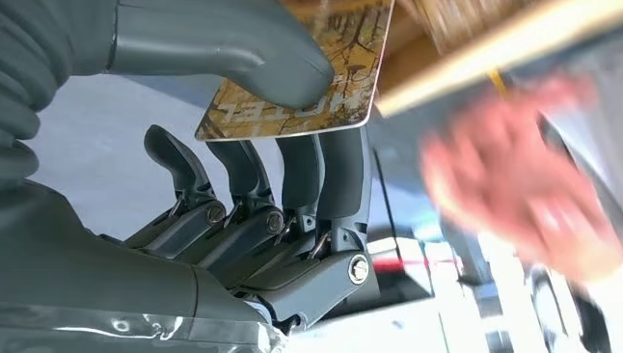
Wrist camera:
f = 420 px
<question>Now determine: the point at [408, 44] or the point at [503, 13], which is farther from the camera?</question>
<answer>point at [408, 44]</answer>
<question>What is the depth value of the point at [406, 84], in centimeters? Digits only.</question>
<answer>24</answer>
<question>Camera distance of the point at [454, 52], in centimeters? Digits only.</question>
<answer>20</answer>
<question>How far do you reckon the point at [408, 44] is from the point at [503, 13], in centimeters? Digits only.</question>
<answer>6</answer>
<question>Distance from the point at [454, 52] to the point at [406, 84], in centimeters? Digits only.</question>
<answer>4</answer>
